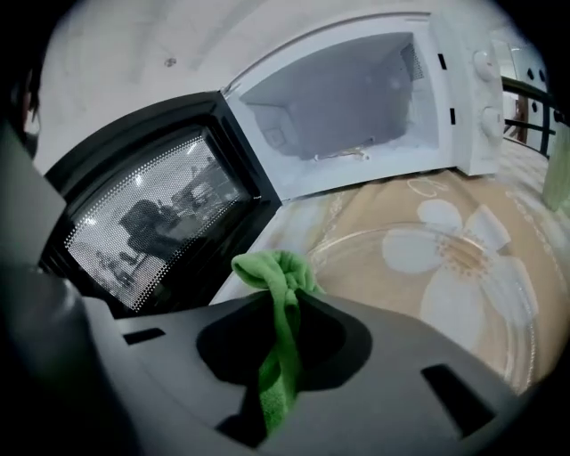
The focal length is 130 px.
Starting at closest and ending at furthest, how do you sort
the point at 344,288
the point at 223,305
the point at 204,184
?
the point at 223,305
the point at 344,288
the point at 204,184

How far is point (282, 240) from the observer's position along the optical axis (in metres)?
0.194

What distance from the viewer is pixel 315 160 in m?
0.336

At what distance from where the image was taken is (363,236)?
13.8 cm

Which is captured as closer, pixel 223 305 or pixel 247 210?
pixel 223 305

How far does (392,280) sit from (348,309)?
2.26 inches

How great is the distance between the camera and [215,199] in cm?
17.8

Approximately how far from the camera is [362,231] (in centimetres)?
14.4

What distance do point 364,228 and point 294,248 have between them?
0.091 meters

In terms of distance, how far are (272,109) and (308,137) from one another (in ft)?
0.429

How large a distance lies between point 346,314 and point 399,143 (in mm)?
346

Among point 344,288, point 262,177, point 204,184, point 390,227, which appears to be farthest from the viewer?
point 262,177

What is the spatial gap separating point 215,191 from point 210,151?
0.198 ft

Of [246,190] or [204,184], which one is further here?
[246,190]

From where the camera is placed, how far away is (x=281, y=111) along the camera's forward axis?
12.55 inches

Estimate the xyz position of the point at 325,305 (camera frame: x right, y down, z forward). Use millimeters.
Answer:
(26, 52, 76)

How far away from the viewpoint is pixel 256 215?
0.686 feet

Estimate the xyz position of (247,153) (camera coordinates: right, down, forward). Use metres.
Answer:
(-0.061, -0.114, 0.196)

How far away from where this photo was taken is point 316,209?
0.220m

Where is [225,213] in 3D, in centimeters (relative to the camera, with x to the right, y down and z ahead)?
(-8.6, -1.6, 18.4)

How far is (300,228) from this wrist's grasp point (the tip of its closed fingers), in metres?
0.108

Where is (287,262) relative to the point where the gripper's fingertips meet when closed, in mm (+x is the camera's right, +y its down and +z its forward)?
(9, -19, 9)

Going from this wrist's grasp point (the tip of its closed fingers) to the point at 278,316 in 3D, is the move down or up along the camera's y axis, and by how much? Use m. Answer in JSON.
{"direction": "down", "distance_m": 0.021}

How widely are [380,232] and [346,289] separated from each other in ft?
0.253

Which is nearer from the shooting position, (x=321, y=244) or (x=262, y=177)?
(x=321, y=244)

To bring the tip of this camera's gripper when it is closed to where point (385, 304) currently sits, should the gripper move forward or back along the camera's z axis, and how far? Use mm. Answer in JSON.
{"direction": "back", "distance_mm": 26}

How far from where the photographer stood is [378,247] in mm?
120
